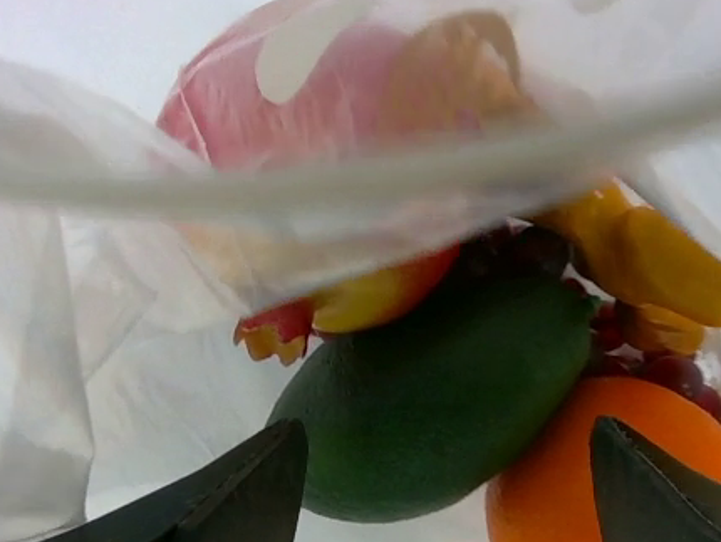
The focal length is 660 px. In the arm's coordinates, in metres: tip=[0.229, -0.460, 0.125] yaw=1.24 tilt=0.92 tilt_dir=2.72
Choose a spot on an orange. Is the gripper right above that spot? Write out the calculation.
Orange: pixel (552, 510)
Where the gripper would land: (440, 432)
Offset right in the image ≈ 0.030 m
Offset up in the image ≈ -0.022 m
Image right, in the arm's axes = (cos(yaw), sin(yaw)) = (cos(1.24), sin(1.24)) = (0.325, 0.946)
Image up, in the arm's axes = (-sin(yaw), cos(yaw)) = (-0.946, 0.325)
Move = offset right * image right + offset up * image up = 0.030 * (0.325, 0.946) + (-0.022) * (-0.946, 0.325) = (0.031, 0.021) m
Goal = tip + move = (0.229, -0.460) + (0.031, 0.021) = (0.260, -0.439) m
Distance to move = sqrt(0.031^2 + 0.021^2) = 0.037 m
Lined up (within 0.02 m)? 0.037 >= 0.02, so no
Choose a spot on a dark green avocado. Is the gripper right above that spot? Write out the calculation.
Dark green avocado: pixel (433, 401)
Where the gripper would land: (440, 432)
Offset right in the image ≈ -0.001 m
Offset up in the image ≈ 0.007 m
Image right, in the arm's axes = (cos(yaw), sin(yaw)) = (cos(1.24), sin(1.24)) = (0.325, 0.946)
Image up, in the arm's axes = (-sin(yaw), cos(yaw)) = (-0.946, 0.325)
Move = offset right * image right + offset up * image up = -0.001 * (0.325, 0.946) + 0.007 * (-0.946, 0.325) = (-0.007, 0.001) m
Goal = tip + move = (0.229, -0.460) + (-0.007, 0.001) = (0.222, -0.459) m
Distance to move = sqrt((-0.007)^2 + 0.001^2) = 0.007 m
Lined up (within 0.02 m)? 0.007 < 0.02, so yes
